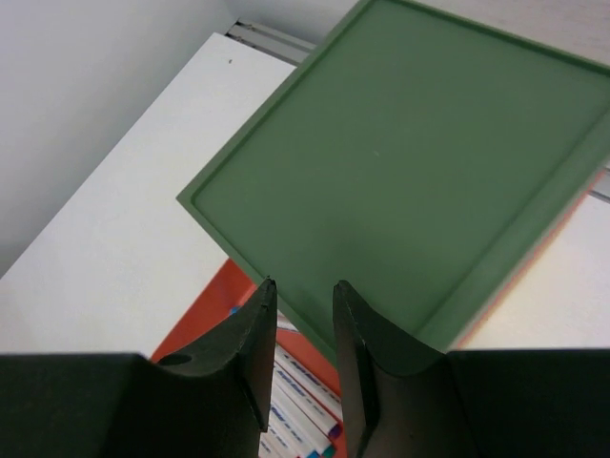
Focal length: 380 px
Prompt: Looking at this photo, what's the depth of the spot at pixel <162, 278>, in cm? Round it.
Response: 51

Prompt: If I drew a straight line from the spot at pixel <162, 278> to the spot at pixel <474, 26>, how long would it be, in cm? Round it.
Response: 46

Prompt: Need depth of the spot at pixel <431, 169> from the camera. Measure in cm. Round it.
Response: 20

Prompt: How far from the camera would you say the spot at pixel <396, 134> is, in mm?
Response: 211

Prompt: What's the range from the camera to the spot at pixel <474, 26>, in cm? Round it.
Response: 22

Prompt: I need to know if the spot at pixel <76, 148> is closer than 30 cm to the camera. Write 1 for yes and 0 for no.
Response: 0

